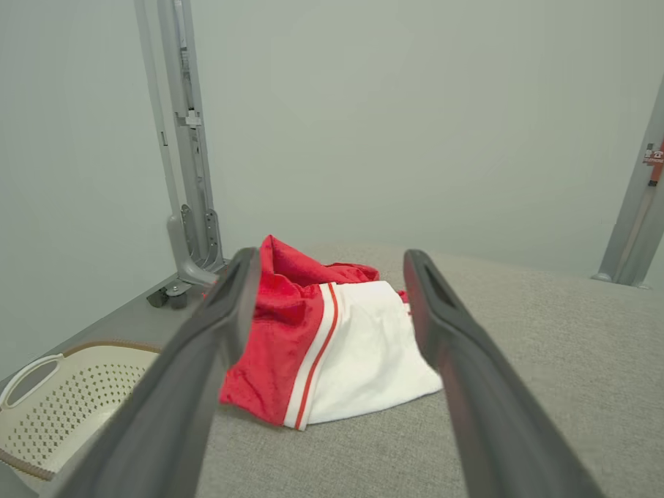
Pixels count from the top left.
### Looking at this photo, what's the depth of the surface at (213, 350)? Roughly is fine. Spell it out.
seventy-three millimetres

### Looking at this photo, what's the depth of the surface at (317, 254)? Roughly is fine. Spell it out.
five hundred thirty-five millimetres

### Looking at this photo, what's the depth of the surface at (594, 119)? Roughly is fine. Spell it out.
six hundred thirty-three millimetres

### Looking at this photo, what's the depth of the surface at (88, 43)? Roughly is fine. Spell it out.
six hundred fifty-nine millimetres

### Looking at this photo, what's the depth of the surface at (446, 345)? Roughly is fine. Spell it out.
seventy-nine millimetres

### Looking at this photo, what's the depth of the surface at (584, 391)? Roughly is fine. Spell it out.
two hundred eighty-seven millimetres

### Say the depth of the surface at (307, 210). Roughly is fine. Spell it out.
nine hundred thirty-five millimetres

